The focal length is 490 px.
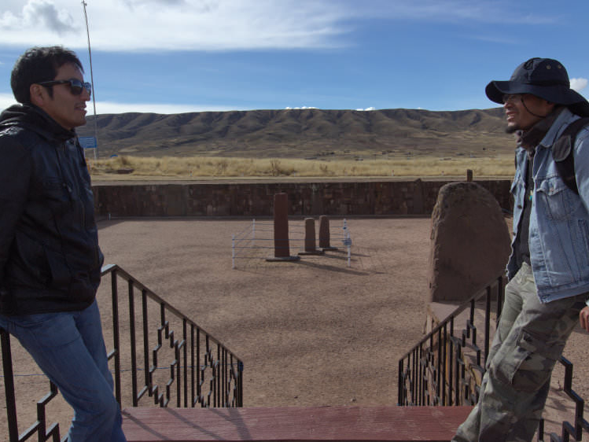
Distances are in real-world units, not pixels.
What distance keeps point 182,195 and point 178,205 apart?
0.41 metres

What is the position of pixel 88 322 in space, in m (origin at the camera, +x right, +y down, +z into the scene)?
(-0.85, 0.42, 2.06)

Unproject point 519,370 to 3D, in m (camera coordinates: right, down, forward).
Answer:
(0.89, 0.59, 1.90)

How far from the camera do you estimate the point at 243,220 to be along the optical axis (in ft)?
57.3

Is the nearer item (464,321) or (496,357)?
(496,357)

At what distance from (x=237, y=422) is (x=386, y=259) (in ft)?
29.2

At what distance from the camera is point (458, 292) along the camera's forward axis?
248 inches

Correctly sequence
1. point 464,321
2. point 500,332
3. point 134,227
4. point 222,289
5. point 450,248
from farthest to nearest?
point 134,227 > point 222,289 > point 450,248 > point 464,321 > point 500,332

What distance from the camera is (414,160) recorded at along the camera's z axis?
2279 inches

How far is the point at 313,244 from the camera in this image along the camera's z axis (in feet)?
40.5

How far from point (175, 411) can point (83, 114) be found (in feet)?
6.11

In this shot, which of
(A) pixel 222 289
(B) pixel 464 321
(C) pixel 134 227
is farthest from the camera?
(C) pixel 134 227

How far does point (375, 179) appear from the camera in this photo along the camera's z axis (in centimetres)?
2939

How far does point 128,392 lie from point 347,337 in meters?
3.01

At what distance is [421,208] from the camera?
18.1 meters

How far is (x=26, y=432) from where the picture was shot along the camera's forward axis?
2026 millimetres

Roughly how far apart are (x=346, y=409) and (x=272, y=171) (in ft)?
111

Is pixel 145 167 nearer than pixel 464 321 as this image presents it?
No

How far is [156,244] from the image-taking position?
13.2 m

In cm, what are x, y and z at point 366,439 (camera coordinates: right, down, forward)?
(38, 117, 261)

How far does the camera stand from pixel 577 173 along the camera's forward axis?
1713 millimetres

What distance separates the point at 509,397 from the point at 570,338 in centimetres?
448

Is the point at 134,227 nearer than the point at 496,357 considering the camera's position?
No
